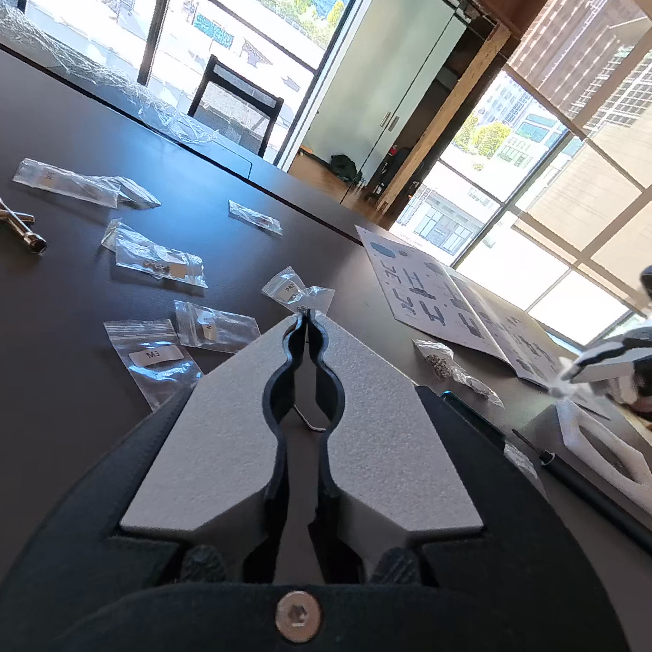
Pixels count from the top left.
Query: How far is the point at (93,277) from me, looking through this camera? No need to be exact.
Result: 23 cm.
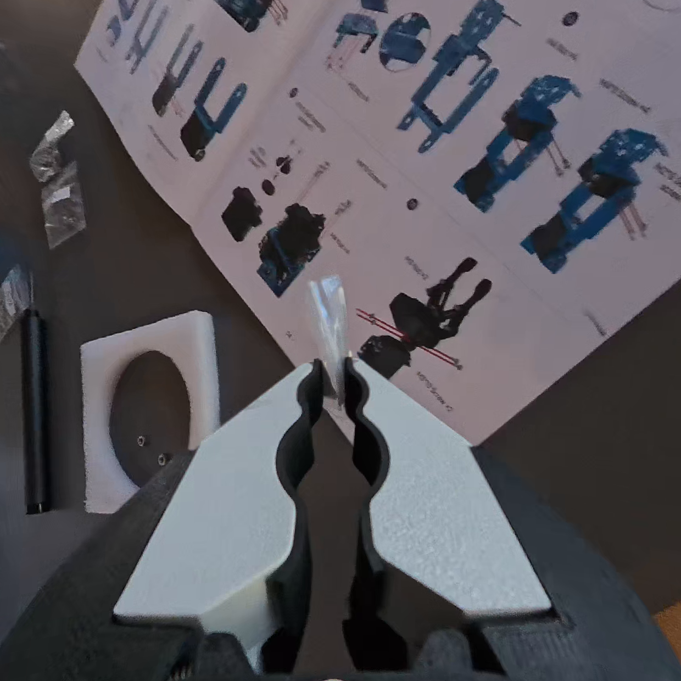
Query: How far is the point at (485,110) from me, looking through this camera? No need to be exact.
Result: 20 cm.
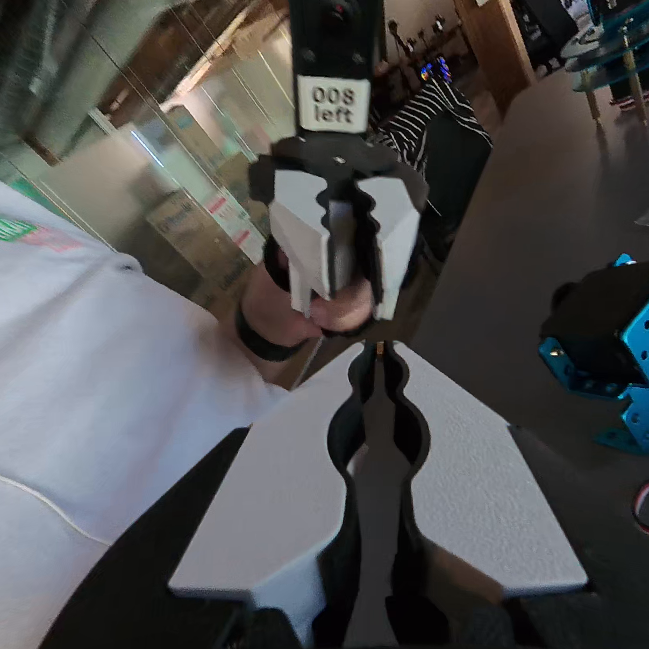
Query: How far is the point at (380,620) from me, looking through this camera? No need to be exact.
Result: 17 cm.
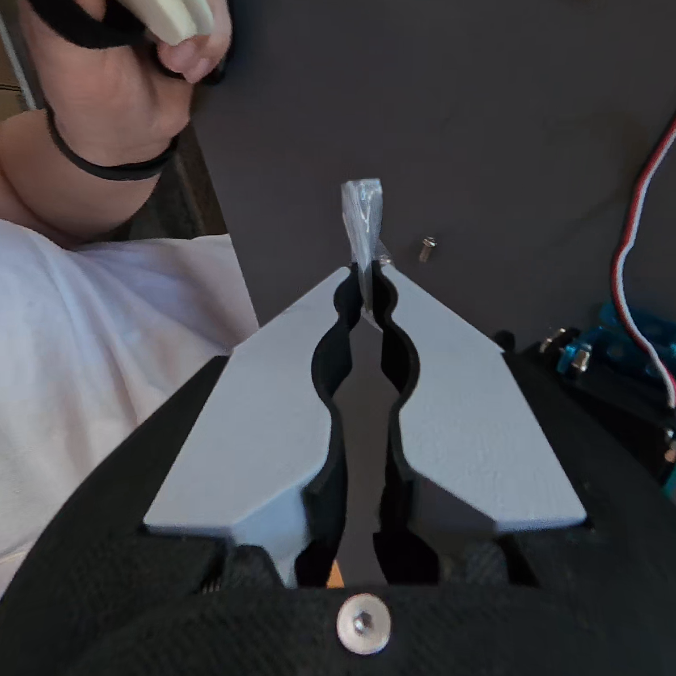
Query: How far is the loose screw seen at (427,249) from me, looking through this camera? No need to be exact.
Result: 18 cm.
